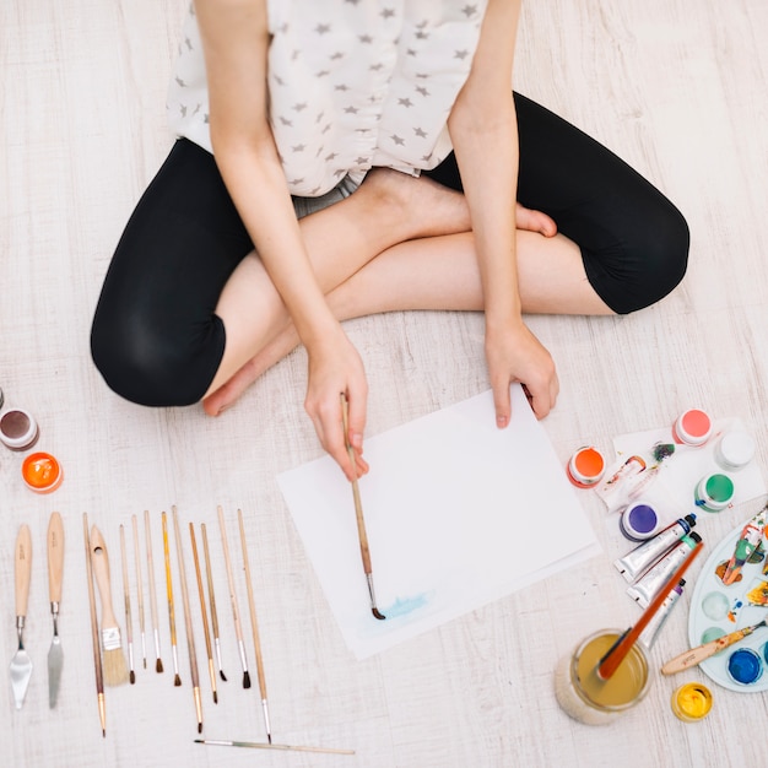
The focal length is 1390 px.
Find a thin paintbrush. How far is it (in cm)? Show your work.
Location: (254, 629)
Opposite edges: (239, 509), (271, 742)
Size in pixels = √((271 − 239)² + (742 − 509)²) = 235 px
Physical size ≈ 25.0 cm
Distance = focal length × physical size / size in pixels = 1390 × 25.0 / 235 = 147.9 cm
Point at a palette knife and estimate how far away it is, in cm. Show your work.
Location: (55, 600)
Opposite edges: (53, 706), (55, 512)
Size in pixels = √((55 − 53)² + (706 − 512)²) = 194 px
Physical size ≈ 20.6 cm
Distance = focal length × physical size / size in pixels = 1390 × 20.6 / 194 = 147.6 cm
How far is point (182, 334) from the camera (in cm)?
142.8
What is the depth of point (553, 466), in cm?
154.8
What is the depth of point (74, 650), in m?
1.465
